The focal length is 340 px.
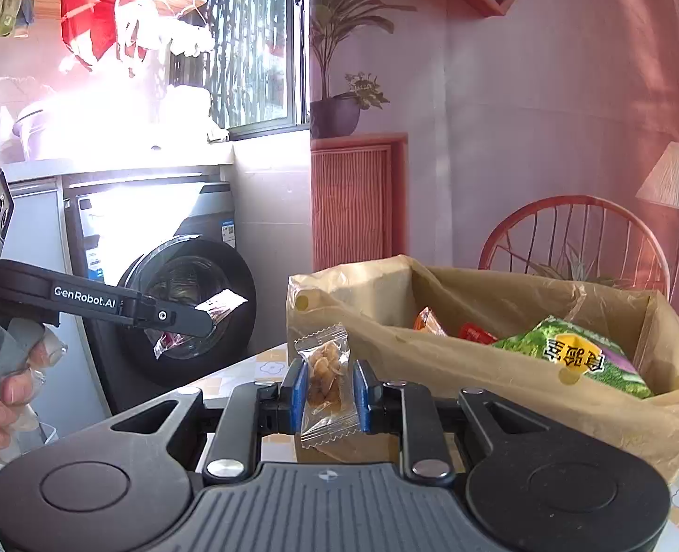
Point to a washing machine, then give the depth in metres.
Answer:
(183,274), 1.051 metres

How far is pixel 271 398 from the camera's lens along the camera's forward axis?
0.308ft

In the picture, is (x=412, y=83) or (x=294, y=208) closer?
(x=412, y=83)

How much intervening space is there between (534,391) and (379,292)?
0.739 feet

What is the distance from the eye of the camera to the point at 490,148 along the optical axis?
52.8 centimetres

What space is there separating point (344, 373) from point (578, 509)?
0.339 ft

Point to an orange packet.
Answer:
(429, 323)

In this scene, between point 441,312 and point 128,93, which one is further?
point 128,93

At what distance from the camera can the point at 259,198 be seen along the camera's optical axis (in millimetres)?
1161

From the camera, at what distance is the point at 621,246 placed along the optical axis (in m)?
0.456

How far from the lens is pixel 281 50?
4.145 feet

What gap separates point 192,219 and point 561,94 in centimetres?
102.8

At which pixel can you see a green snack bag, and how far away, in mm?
(579, 356), 172 mm

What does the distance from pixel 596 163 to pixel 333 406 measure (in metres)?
0.590

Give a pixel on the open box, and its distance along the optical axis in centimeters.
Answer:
(425,363), 18.1 centimeters

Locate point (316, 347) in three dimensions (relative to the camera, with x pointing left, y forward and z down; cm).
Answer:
(0.9, 13.8, 2.8)

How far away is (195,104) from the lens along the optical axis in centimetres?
109.3

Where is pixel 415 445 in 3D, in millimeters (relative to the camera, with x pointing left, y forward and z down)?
(-15, 62, 33)

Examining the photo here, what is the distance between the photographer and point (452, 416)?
0.080 m

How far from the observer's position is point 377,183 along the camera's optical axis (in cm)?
62.0

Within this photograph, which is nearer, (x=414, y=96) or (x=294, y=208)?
(x=414, y=96)
